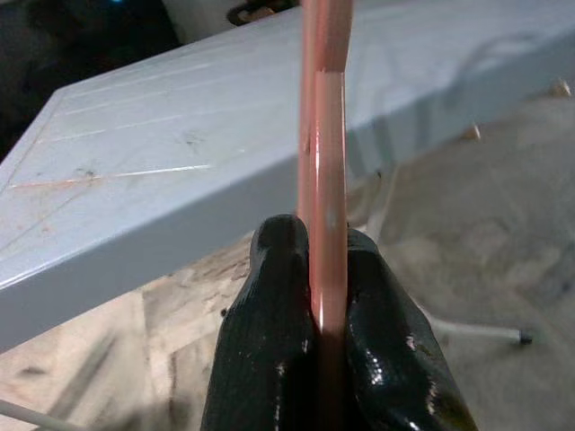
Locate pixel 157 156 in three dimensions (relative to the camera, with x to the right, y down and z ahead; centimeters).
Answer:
(-10.5, -4.7, 28.8)

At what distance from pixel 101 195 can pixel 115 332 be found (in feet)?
3.52

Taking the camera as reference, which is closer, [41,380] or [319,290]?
[319,290]

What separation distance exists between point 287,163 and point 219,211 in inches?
2.24

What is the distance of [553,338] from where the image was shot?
0.83 meters

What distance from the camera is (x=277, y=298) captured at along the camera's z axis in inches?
2.45

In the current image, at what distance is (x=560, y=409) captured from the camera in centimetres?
74.3

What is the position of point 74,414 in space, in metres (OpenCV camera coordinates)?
(-0.573, 0.529, 0.958)

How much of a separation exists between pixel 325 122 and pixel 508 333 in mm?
970

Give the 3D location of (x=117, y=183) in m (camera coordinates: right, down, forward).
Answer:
(-0.128, -0.024, 0.268)

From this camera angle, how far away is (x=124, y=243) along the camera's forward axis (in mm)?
225

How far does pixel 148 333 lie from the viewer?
1.13 metres

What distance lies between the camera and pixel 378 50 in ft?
1.22

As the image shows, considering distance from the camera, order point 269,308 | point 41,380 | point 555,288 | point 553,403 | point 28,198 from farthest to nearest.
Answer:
point 41,380
point 555,288
point 553,403
point 28,198
point 269,308

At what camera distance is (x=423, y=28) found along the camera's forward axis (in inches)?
15.67

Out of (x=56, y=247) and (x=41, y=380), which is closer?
(x=56, y=247)

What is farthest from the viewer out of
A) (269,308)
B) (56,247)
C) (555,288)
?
(555,288)

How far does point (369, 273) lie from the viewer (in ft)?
0.22

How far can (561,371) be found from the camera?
781 mm

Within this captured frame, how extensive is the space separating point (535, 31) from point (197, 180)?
31.4 centimetres

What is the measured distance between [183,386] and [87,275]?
847 millimetres

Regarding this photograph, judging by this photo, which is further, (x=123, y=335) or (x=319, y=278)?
(x=123, y=335)

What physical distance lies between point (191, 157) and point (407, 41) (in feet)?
0.86
